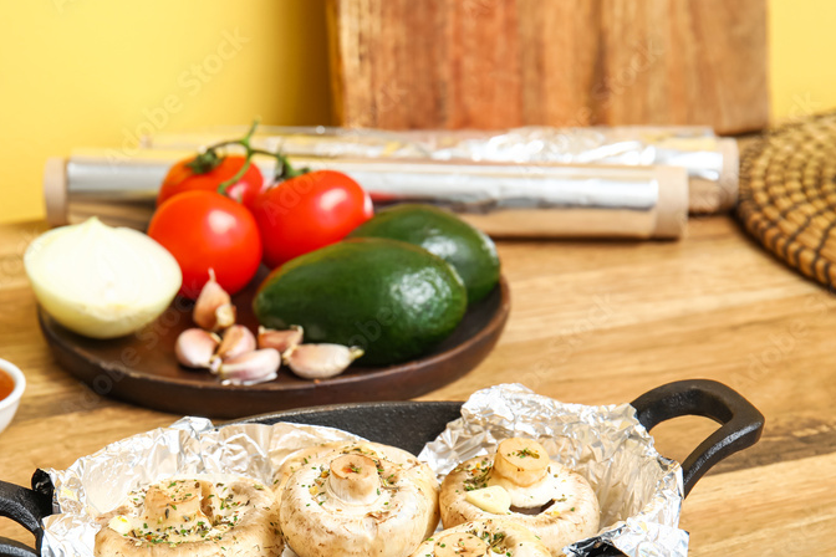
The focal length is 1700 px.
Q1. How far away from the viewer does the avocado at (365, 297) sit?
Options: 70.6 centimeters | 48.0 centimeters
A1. 70.6 centimeters

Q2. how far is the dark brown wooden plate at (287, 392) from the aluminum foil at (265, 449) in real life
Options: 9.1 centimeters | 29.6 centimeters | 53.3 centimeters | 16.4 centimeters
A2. 9.1 centimeters

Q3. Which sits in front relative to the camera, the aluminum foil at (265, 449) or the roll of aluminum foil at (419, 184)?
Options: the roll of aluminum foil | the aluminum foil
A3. the aluminum foil

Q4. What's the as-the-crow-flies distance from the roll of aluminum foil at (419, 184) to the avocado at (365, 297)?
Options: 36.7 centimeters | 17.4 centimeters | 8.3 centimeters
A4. 17.4 centimeters

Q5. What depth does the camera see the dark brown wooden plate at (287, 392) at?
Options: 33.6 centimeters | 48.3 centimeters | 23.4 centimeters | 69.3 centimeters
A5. 69.3 centimeters

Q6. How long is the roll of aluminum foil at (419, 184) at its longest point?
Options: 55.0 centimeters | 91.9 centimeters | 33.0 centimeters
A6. 33.0 centimeters

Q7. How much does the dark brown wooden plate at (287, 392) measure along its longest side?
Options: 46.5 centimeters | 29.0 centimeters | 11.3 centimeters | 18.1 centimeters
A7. 18.1 centimeters

